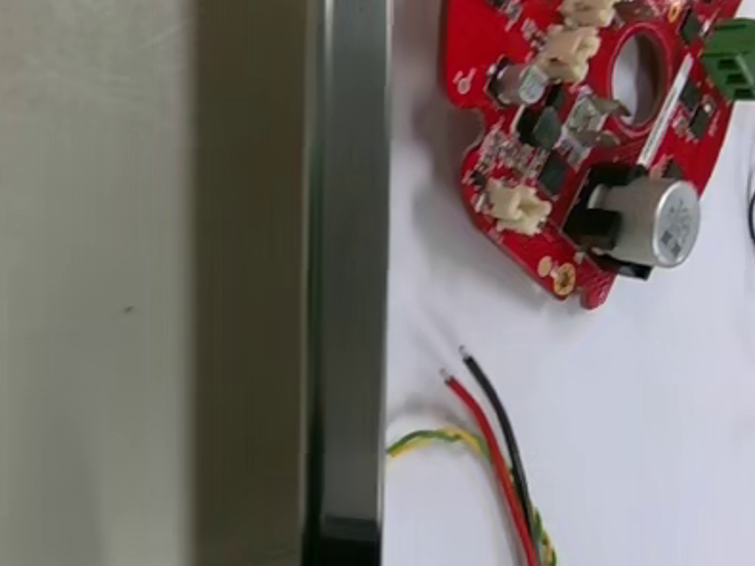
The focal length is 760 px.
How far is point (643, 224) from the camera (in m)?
0.13
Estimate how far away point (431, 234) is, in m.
0.14
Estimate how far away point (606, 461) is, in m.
0.17
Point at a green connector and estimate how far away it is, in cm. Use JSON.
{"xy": [736, 60], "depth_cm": 15.2}
